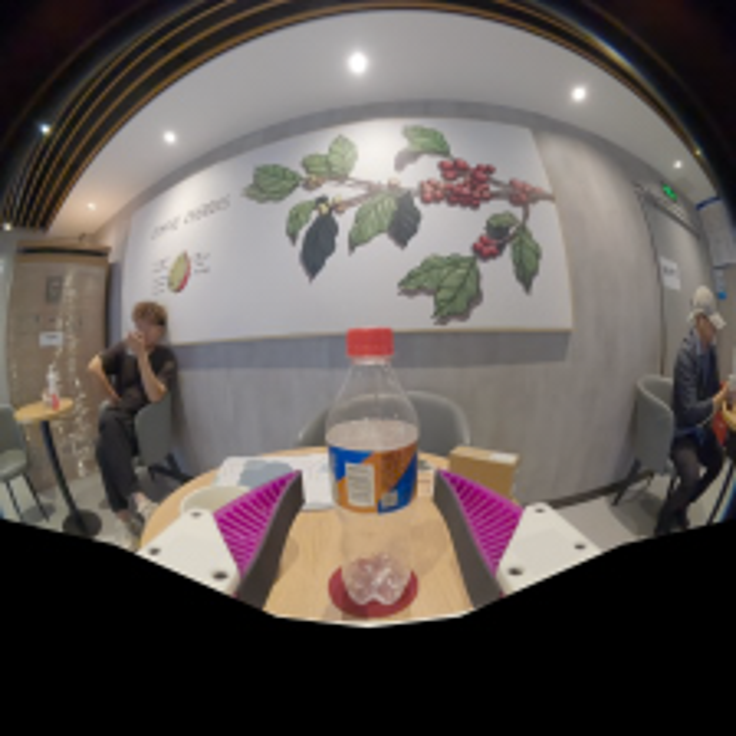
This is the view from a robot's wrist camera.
Operator: Find the distance between the spot at <395, 468> and the spot at <402, 382>.
[A] 0.63 metres
[B] 0.17 metres
[C] 1.19 metres
[D] 0.33 metres
Robot: C
Operator: How far is the spot at <241, 202> located from the spot at <586, 448>?
[A] 2.44 metres
[B] 1.71 metres
Robot: A
Operator: What's the distance to the spot at <241, 202> from the camera position?
[A] 2.88 metres
[B] 0.63 metres
[C] 6.18 metres
[D] 1.34 metres
Robot: D
